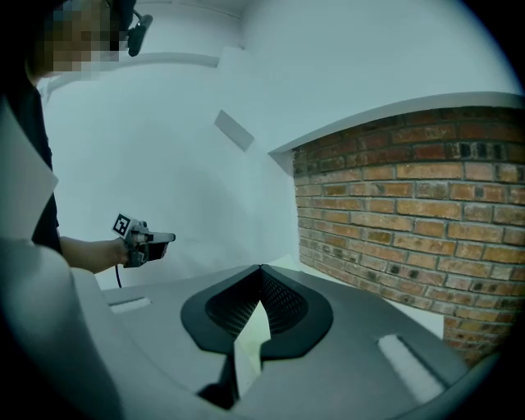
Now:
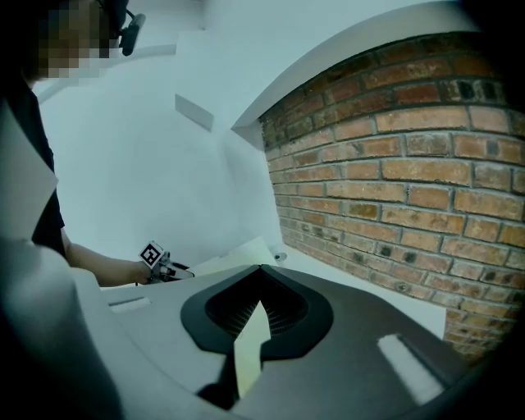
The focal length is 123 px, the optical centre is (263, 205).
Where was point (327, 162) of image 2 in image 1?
[354, 195]
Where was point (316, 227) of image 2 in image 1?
[336, 249]
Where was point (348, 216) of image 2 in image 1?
[366, 240]
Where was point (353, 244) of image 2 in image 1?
[369, 264]
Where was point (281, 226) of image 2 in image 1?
[300, 246]
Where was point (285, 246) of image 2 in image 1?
[302, 264]
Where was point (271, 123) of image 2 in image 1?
[304, 154]
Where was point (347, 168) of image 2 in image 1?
[370, 202]
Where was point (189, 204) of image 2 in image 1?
[217, 217]
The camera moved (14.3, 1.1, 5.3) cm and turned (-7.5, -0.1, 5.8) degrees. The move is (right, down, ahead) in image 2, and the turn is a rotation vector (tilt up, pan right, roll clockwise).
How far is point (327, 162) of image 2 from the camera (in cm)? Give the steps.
Same point in image 1: (354, 195)
Lens distortion: too large to triangulate
Depth by eye ≈ 36.0 cm
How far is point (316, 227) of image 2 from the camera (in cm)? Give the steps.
Same point in image 1: (336, 249)
Lens distortion: too large to triangulate
Depth by eye ≈ 48.0 cm
